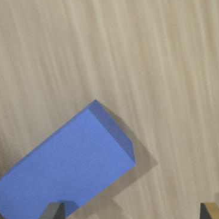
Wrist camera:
L/R offset to the block located at column 63, row 168 from the tips?
Answer: About 3.4 cm left, I think.
With 2 cm more along my pointing direction, would I still be short of the block located at column 63, row 168?
Answer: nope
need the TCP aimed at the block located at column 63, row 168, camera frame up or down?
Answer: Up, in the image.
